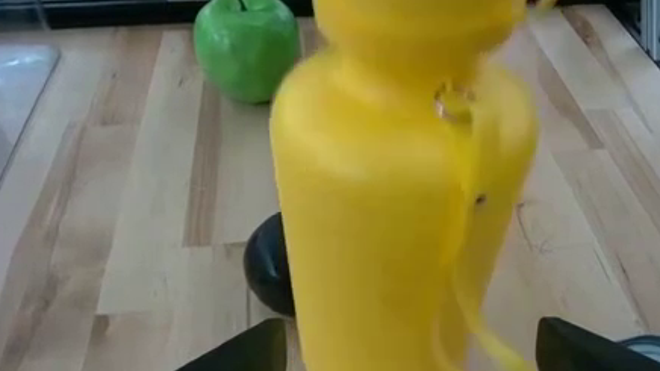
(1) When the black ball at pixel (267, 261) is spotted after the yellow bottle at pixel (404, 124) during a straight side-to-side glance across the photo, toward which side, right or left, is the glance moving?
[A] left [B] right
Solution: A
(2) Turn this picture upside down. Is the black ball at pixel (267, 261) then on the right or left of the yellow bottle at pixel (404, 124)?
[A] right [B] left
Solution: A
